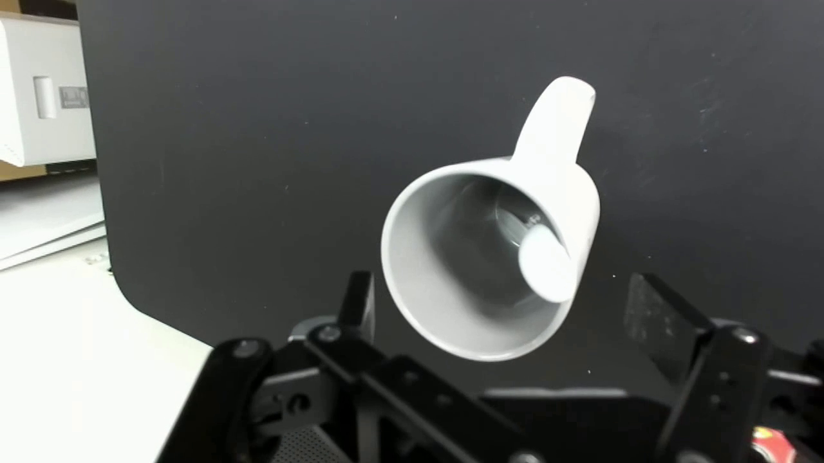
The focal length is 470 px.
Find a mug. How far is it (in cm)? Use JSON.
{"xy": [490, 224], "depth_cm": 30.3}
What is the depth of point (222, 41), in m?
0.401
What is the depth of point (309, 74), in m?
0.367
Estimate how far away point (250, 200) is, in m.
0.432
